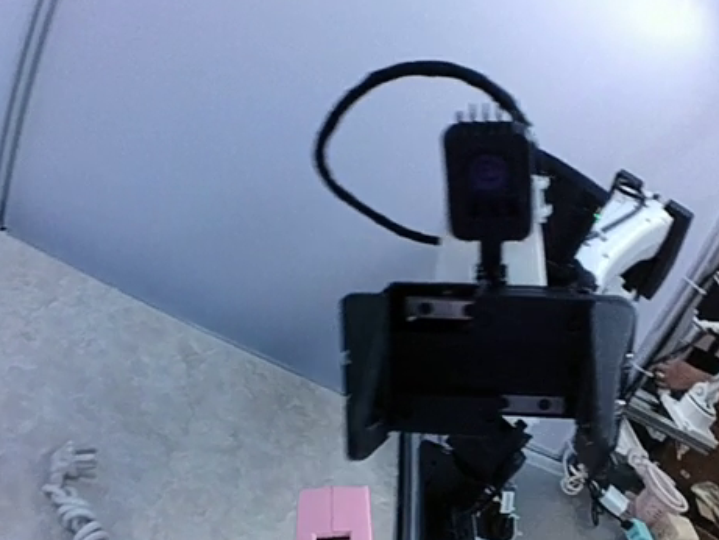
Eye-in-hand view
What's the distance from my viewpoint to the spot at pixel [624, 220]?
0.446 metres
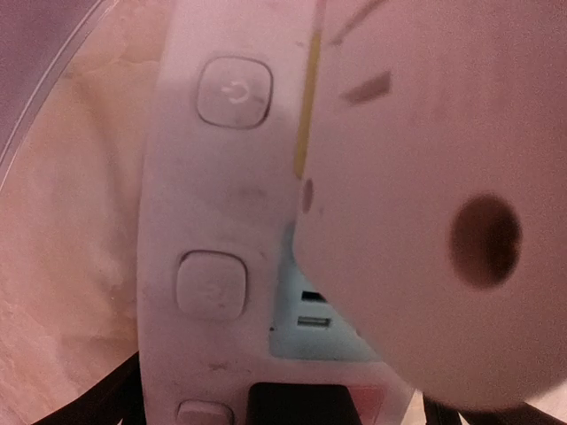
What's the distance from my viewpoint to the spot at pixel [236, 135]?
0.060 metres
